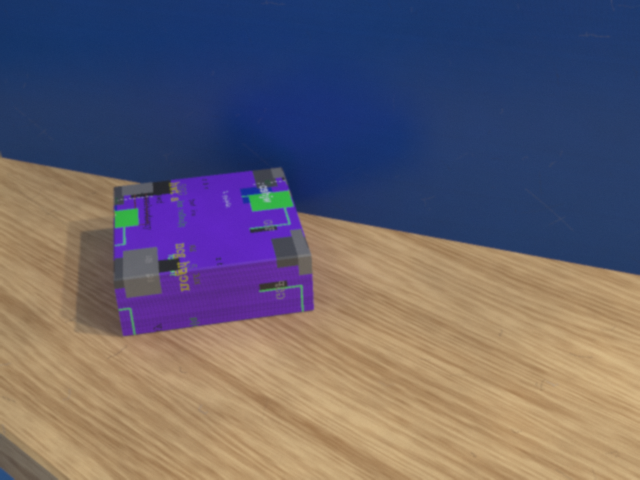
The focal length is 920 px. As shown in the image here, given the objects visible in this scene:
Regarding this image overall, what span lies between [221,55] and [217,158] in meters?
0.062

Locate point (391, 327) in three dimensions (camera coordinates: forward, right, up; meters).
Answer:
(0.425, 0.033, -0.040)

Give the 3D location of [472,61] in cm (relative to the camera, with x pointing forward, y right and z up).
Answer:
(43.2, 7.1, 8.3)

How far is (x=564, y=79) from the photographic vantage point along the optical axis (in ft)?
1.376

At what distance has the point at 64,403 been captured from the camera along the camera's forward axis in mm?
387

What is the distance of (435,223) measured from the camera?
485 millimetres

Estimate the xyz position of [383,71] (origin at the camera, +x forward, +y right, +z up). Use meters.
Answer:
(0.453, 0.031, 0.083)

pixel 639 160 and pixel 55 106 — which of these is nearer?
pixel 639 160

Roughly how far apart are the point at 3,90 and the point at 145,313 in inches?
8.54

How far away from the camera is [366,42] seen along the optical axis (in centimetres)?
44.9

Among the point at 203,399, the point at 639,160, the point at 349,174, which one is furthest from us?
the point at 349,174

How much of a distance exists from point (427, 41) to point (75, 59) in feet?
0.687

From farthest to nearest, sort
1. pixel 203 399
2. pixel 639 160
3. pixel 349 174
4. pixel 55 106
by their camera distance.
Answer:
pixel 55 106
pixel 349 174
pixel 639 160
pixel 203 399

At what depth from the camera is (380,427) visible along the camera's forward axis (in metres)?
0.369

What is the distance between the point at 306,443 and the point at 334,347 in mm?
61

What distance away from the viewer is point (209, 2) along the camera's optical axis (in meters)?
0.472

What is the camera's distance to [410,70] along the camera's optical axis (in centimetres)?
44.7

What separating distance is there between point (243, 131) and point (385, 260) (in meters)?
0.107

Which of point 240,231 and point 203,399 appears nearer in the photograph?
point 203,399

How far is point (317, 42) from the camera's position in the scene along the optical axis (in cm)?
45.9

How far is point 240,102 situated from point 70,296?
0.136m

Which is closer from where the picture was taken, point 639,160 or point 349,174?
point 639,160

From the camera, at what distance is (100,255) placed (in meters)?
0.485
